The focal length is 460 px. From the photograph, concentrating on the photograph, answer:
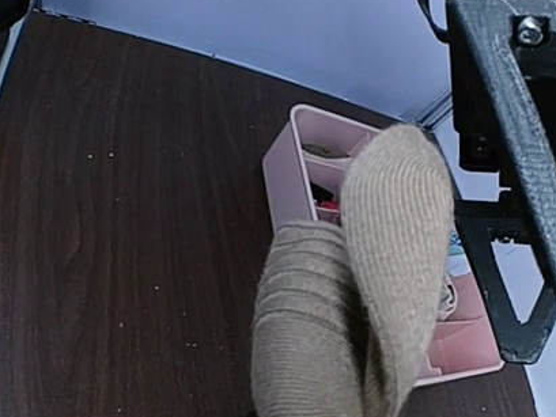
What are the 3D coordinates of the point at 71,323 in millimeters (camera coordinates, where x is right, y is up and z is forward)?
(-163, -90, 330)

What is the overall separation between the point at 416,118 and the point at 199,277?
0.611 metres

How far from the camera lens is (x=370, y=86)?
770mm

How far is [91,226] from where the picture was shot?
0.382m

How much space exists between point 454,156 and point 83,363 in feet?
2.333

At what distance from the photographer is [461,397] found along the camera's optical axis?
503 mm

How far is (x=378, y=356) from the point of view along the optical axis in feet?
0.248

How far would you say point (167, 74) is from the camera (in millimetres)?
534

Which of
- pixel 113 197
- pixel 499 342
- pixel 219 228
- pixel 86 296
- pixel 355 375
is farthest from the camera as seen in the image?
pixel 219 228

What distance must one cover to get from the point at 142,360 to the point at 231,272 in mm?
127

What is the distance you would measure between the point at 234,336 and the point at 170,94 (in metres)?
0.286

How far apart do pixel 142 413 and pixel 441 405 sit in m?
0.341

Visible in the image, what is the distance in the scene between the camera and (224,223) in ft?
1.517

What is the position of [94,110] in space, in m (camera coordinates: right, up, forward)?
(-0.192, 0.101, 0.448)

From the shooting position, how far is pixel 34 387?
0.289 m

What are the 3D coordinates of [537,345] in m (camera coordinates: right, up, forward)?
(0.101, -0.055, 0.156)

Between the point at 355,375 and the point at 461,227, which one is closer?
the point at 355,375

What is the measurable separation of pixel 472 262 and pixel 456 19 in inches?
4.61

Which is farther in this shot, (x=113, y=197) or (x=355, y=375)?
(x=113, y=197)

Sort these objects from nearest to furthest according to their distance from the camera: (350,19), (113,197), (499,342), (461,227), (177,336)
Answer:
(499,342) → (461,227) → (177,336) → (113,197) → (350,19)

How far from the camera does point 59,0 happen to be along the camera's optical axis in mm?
532

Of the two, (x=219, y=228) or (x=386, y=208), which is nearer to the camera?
(x=386, y=208)

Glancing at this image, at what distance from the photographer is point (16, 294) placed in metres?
0.317
